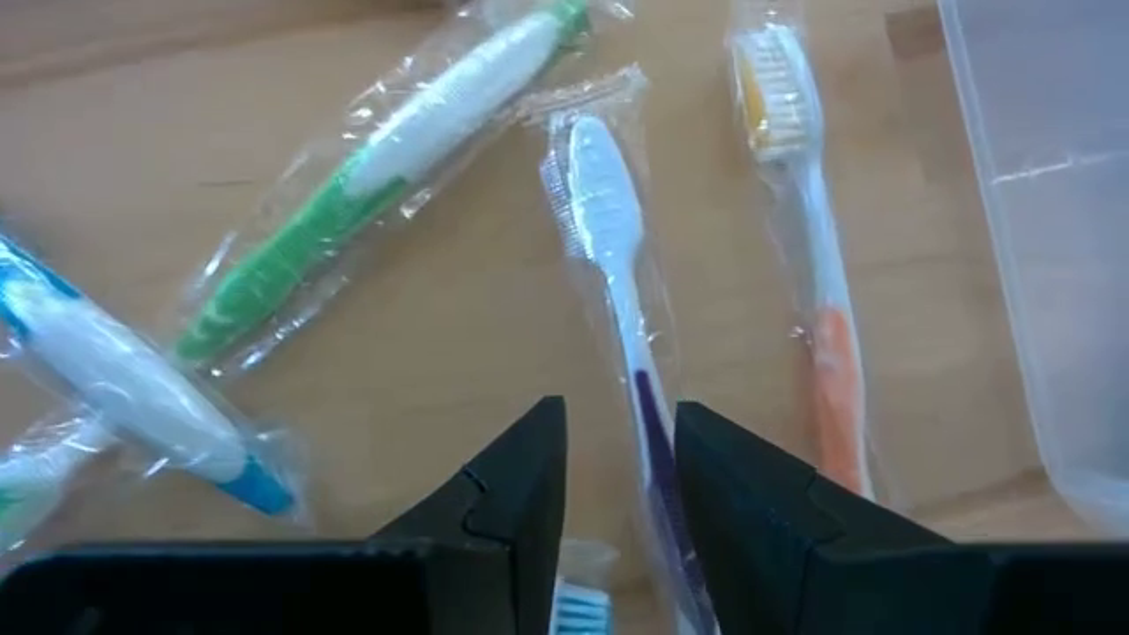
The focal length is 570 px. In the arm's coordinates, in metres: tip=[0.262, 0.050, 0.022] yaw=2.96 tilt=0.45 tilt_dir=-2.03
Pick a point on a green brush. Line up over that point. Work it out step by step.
Green brush: at (381, 168)
Going straight down, the gripper lands at: (593, 409)
Gap right in the picture ≈ -0.051 m
Gap up in the picture ≈ 0.056 m
Picture right, in the arm's axes = (cos(yaw), sin(yaw)) = (cos(2.96), sin(2.96)) = (-0.984, 0.181)
Picture up, in the arm's axes = (-sin(yaw), cos(yaw)) = (-0.181, -0.984)
Move = gap right × picture right + gap up × picture up = -0.051 × (-0.984, 0.181) + 0.056 × (-0.181, -0.984) = (0.040, -0.064) m
New position = tip + move = (0.262, 0.050) + (0.040, -0.064) = (0.302, -0.014) m
Distance to move = √(0.040² + (-0.064)²) = 0.075 m
Already lined up (within 0.02 m)? 0.075 ≥ 0.02, so no
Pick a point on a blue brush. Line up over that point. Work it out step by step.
Blue brush: at (122, 381)
Going straight down, the gripper lands at: (593, 409)
Gap right in the picture ≈ -0.109 m
Gap up in the picture ≈ 0.007 m
Picture right, in the arm's axes = (cos(yaw), sin(yaw)) = (cos(2.96), sin(2.96)) = (-0.984, 0.181)
Picture up, in the arm's axes = (-sin(yaw), cos(yaw)) = (-0.181, -0.984)
Move = gap right × picture right + gap up × picture up = -0.109 × (-0.984, 0.181) + 0.007 × (-0.181, -0.984) = (0.106, -0.027) m
New position = tip + move = (0.262, 0.050) + (0.106, -0.027) = (0.368, 0.023) m
Distance to move = √(0.106² + (-0.027)²) = 0.109 m
Already lined up (within 0.02 m)? 0.109 ≥ 0.02, so no
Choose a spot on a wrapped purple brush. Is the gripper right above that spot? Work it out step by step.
Wrapped purple brush: at (616, 302)
Going straight down, the gripper lands at: (593, 409)
Gap right in the picture ≈ 0.004 m
Gap up in the picture ≈ 0.026 m
Picture right, in the arm's axes = (cos(yaw), sin(yaw)) = (cos(2.96), sin(2.96)) = (-0.984, 0.181)
Picture up, in the arm's axes = (-sin(yaw), cos(yaw)) = (-0.181, -0.984)
Move = gap right × picture right + gap up × picture up = 0.004 × (-0.984, 0.181) + 0.026 × (-0.181, -0.984) = (-0.009, -0.025) m
New position = tip + move = (0.262, 0.050) + (-0.009, -0.025) = (0.253, 0.025) m
Distance to move = √((-0.009)² + (-0.025)²) = 0.027 m
Lined up (within 0.02 m)? 0.027 ≥ 0.02, so no
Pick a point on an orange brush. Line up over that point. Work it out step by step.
Orange brush: at (812, 247)
Going straight down, the gripper lands at: (593, 409)
Gap right in the picture ≈ 0.056 m
Gap up in the picture ≈ 0.041 m
Picture right, in the arm's axes = (cos(yaw), sin(yaw)) = (cos(2.96), sin(2.96)) = (-0.984, 0.181)
Picture up, in the arm's axes = (-sin(yaw), cos(yaw)) = (-0.181, -0.984)
Move = gap right × picture right + gap up × picture up = 0.056 × (-0.984, 0.181) + 0.041 × (-0.181, -0.984) = (-0.063, -0.030) m
New position = tip + move = (0.262, 0.050) + (-0.063, -0.030) = (0.199, 0.020) m
Distance to move = √((-0.063)² + (-0.030)²) = 0.070 m
Already lined up (within 0.02 m)? 0.070 ≥ 0.02, so no
